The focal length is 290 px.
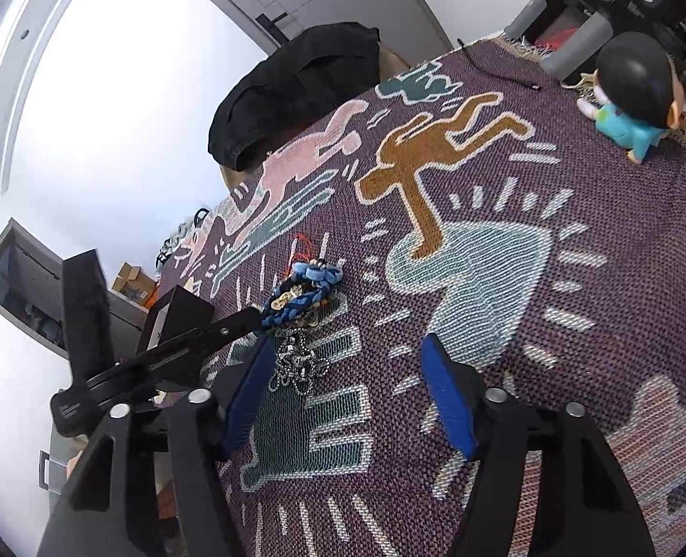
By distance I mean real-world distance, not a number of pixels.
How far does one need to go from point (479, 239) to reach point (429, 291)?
0.047 meters

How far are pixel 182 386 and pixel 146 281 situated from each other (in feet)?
8.388

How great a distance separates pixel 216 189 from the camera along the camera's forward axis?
70.04 inches

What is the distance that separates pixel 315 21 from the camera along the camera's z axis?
3.486ft

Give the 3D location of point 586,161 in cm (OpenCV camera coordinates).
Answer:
(17.2, -8.0, 13.8)

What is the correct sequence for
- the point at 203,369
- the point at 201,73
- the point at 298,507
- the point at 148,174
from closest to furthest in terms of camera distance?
1. the point at 298,507
2. the point at 203,369
3. the point at 201,73
4. the point at 148,174

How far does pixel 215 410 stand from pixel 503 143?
255mm

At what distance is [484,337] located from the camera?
0.460 ft

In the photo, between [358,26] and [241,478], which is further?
[358,26]

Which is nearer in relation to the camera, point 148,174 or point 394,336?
point 394,336

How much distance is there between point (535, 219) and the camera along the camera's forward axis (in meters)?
0.151

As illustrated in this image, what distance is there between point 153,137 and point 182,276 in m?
1.525

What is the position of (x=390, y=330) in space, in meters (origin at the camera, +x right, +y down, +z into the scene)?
(0.030, 0.033, 0.182)

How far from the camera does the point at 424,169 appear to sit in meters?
0.236

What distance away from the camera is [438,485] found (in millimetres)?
113

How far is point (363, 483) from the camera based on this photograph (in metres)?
0.135

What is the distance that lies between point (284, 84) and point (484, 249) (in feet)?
1.965

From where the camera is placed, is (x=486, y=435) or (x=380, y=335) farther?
(x=380, y=335)

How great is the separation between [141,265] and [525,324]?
2.778 metres

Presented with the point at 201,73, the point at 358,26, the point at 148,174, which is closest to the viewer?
the point at 358,26

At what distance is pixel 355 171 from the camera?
0.988 feet

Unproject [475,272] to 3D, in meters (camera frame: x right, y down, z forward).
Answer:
(0.080, -0.003, 0.163)

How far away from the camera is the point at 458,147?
22.4cm
